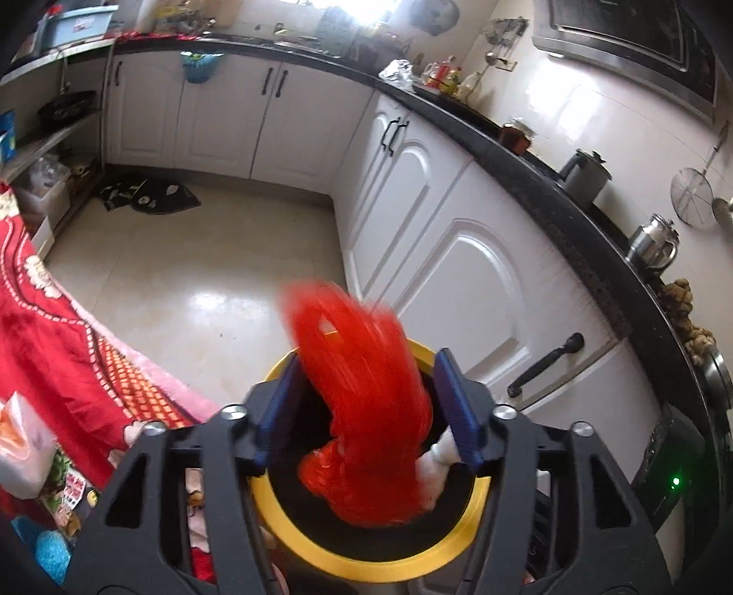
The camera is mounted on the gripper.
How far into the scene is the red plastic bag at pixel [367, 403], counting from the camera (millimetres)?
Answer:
It's 101 millimetres away.
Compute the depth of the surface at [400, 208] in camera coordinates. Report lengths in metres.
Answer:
I'd estimate 0.688 metres.
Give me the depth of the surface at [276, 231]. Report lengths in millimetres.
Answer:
I'd say 1168 millimetres.
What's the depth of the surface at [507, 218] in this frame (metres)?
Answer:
Somewhere near 0.366 metres.
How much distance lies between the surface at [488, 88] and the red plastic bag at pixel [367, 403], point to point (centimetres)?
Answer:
approx 162.9 centimetres
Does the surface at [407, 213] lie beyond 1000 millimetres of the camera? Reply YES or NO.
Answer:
NO
